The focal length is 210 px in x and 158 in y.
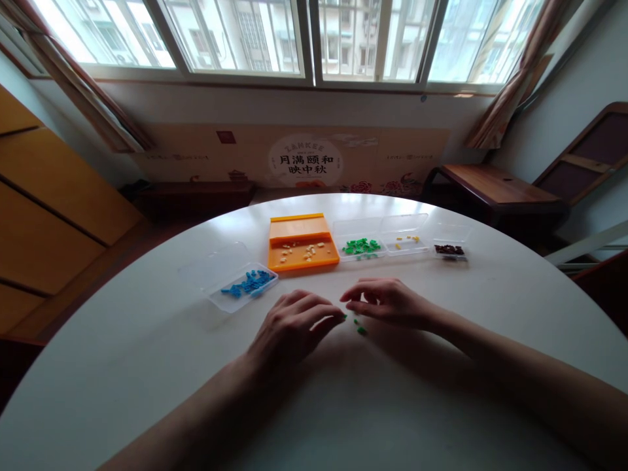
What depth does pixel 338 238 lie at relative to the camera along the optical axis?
1.487 feet

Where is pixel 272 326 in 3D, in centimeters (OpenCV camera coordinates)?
(-4.3, 13.2, 24.1)

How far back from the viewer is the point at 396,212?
2538 mm

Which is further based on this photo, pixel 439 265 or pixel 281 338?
pixel 439 265

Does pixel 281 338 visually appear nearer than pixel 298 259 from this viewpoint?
Yes

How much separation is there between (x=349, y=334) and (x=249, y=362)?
12.4cm

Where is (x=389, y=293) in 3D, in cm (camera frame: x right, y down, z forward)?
(9.3, 9.5, 24.3)

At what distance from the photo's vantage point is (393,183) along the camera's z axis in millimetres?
1908

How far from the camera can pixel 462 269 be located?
13.74 inches

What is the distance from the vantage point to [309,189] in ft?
6.32

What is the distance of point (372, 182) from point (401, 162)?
1.062 ft

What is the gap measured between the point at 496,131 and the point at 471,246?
1.85 m

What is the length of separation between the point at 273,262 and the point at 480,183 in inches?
62.12

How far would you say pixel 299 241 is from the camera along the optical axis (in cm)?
45.0

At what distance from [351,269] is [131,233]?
1.74 meters

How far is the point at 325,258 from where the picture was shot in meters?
0.40

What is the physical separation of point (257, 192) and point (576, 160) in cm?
219.0

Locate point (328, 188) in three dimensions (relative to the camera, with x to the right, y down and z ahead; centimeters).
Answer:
(14.2, -57.2, 192.8)

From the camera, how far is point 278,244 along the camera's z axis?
17.68 inches

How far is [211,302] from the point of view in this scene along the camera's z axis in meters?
0.35
